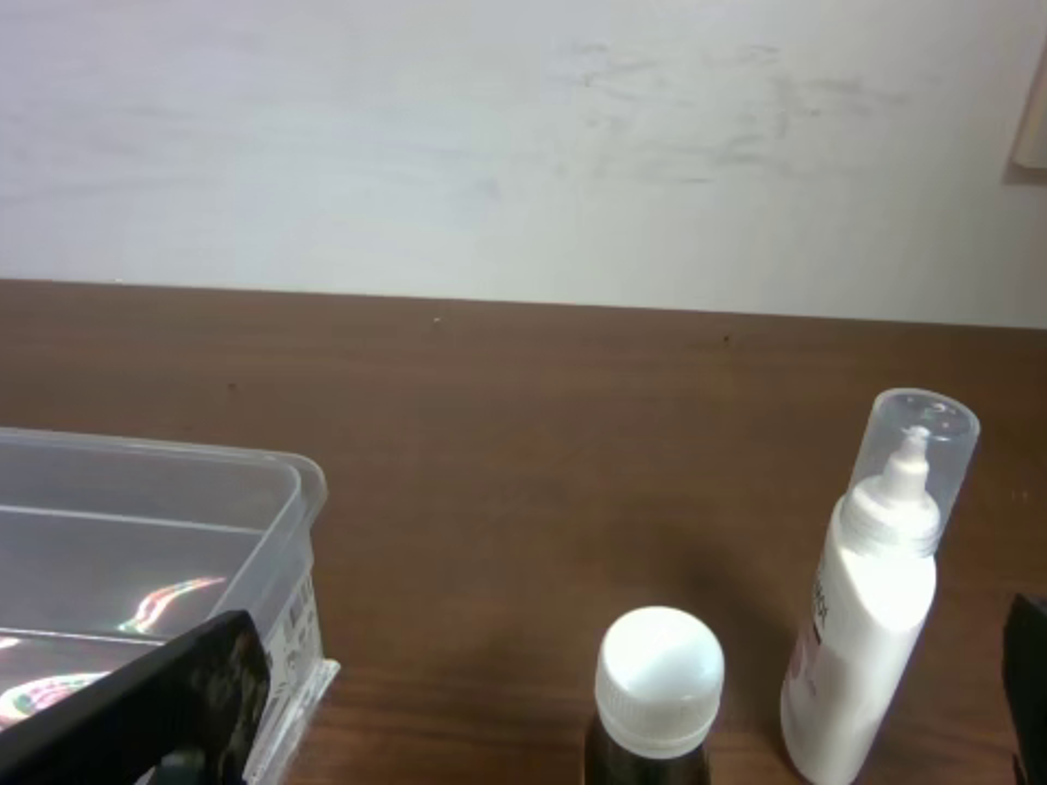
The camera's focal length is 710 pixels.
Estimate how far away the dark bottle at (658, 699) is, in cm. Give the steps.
Real size ≈ 2.8 cm
Edge pixels: (595, 692), (716, 706)
Size in the image = √((716 - 595)² + (706 - 692)²) = 122 px
Distance from the camera = focal length × real size / size in the image = 710 × 2.8 / 122 = 16.3 cm
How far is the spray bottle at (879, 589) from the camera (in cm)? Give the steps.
Real size ≈ 3.4 cm
Edge pixels: (819, 572), (930, 604)
Size in the image = √((930 - 819)² + (604 - 572)²) = 116 px
Distance from the camera = focal length × real size / size in the image = 710 × 3.4 / 116 = 20.8 cm
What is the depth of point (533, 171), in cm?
59.5
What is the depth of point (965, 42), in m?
0.547
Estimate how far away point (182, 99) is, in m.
0.560
